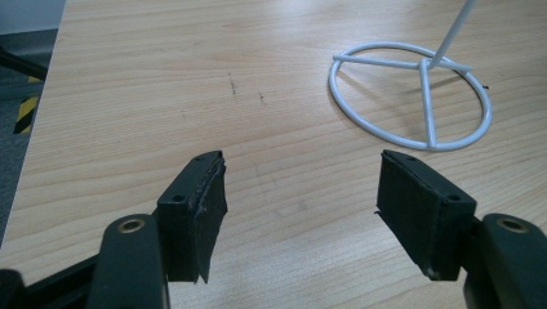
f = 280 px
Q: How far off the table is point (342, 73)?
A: Its height is 0 millimeters.
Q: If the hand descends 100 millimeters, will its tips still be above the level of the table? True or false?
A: False
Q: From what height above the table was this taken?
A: It's 158 millimeters up.
